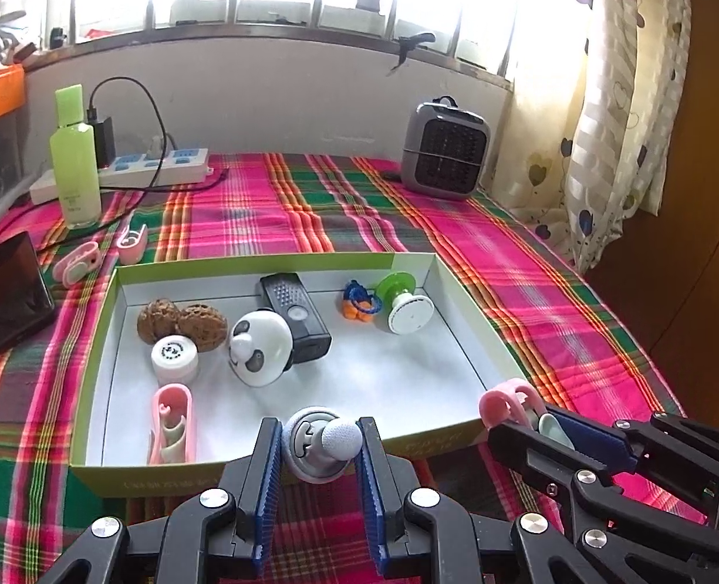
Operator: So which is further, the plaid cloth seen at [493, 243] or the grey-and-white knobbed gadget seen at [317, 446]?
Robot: the plaid cloth
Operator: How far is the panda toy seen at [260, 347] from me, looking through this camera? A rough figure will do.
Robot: 188 millimetres
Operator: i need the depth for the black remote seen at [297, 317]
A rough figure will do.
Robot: 213 millimetres
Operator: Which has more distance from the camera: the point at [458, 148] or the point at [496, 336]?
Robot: the point at [458, 148]
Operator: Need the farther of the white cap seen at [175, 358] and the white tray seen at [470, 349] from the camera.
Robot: the white tray
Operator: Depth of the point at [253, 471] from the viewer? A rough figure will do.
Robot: 81 millimetres
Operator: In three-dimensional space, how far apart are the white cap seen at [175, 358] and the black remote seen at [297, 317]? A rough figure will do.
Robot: 76 millimetres
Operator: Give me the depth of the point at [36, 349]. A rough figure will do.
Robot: 172 millimetres
